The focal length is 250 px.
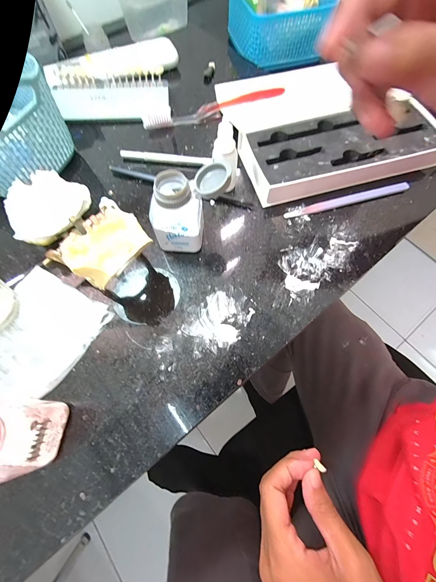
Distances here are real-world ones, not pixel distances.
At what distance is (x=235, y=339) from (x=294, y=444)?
1.366 feet

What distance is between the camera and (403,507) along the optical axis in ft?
0.880

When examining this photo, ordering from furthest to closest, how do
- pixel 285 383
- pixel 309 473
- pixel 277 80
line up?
pixel 285 383, pixel 277 80, pixel 309 473

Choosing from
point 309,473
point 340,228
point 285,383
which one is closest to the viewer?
point 309,473

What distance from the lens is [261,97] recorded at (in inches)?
12.82

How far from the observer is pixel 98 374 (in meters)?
0.205

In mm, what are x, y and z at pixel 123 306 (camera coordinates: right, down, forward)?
(-85, 14, 227)

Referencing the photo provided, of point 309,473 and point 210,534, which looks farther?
point 210,534

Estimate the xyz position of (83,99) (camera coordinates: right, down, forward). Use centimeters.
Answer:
(-17.0, -24.1, 31.7)

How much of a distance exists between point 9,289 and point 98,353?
0.099 m

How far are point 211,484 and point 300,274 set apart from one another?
0.472 meters

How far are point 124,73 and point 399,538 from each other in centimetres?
61.4

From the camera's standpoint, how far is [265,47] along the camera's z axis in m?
0.367

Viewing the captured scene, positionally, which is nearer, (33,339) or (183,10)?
(33,339)

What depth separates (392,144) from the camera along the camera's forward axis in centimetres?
27.1

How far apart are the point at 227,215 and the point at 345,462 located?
1.257ft

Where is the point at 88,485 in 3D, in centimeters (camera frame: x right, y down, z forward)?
(-9.1, 13.6, 17.6)

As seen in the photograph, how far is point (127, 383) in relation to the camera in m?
0.202

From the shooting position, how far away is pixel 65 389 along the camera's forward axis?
20.1 centimetres

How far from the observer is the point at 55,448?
180 mm

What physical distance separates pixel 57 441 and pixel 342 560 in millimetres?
213

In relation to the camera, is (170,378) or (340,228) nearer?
(170,378)

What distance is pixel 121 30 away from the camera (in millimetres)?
426
